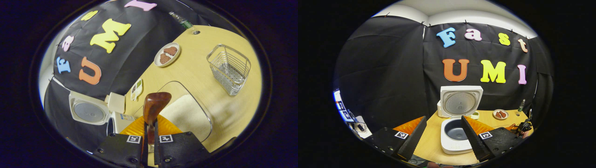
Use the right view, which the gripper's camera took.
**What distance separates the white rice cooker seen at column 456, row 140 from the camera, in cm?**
About 24.9 cm.

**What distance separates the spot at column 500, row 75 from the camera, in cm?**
About 72.0 cm.

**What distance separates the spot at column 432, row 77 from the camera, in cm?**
About 92.3 cm.

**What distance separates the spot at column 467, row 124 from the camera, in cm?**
About 10.4 cm.

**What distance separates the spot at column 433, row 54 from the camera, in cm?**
About 86.7 cm.

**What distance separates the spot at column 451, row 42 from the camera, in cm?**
About 79.9 cm.

